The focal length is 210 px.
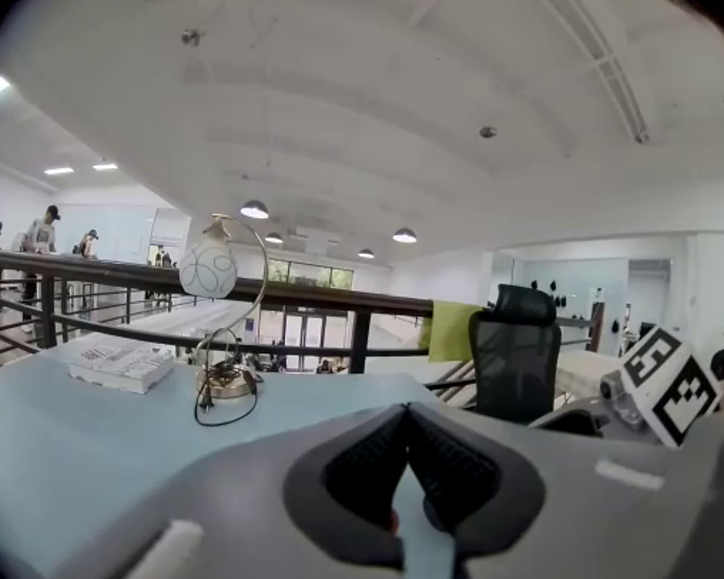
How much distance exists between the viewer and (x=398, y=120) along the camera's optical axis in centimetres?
275.5

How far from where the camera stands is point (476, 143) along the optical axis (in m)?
2.726

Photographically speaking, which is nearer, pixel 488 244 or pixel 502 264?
pixel 488 244

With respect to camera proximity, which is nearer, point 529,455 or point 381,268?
point 529,455

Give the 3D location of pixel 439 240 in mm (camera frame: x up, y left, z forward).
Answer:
(1256, -1910, 5074)

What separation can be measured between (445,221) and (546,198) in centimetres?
254.9

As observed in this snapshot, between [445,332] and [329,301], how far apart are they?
51.6 centimetres

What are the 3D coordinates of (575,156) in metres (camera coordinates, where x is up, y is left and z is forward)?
(2.140, -3.108, 2.008)

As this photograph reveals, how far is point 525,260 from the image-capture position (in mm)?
4421

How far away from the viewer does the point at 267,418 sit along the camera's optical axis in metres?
0.380

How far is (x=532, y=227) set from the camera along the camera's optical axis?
2780 millimetres

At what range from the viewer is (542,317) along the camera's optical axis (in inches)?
30.25

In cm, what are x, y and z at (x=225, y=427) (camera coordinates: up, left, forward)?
(-24.3, 25.7, 32.7)

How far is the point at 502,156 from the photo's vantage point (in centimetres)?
277.4

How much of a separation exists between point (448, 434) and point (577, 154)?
4244 millimetres

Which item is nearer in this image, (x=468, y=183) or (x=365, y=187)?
(x=468, y=183)

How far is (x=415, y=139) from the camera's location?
119.50 inches

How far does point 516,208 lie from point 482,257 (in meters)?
1.220

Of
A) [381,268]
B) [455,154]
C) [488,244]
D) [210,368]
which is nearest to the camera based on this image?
[210,368]

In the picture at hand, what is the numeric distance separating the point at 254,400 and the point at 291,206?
233.36 inches

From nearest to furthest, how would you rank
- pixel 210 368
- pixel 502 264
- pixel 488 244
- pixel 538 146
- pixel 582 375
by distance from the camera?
pixel 210 368, pixel 582 375, pixel 538 146, pixel 488 244, pixel 502 264

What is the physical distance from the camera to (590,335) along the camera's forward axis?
1717mm

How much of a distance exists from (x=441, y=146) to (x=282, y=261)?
5.331 meters
